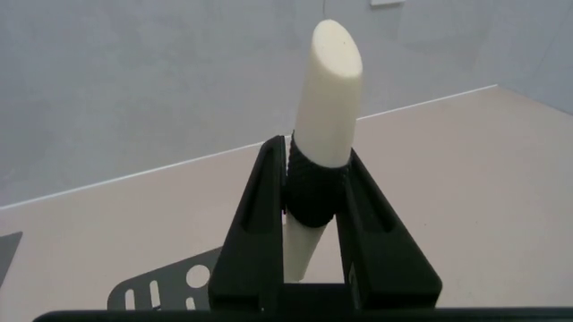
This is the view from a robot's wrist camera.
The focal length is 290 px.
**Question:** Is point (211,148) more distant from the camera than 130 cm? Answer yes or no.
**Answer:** No

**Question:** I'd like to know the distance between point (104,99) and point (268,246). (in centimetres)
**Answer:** 46.1 cm

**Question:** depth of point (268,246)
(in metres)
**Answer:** 0.073 m

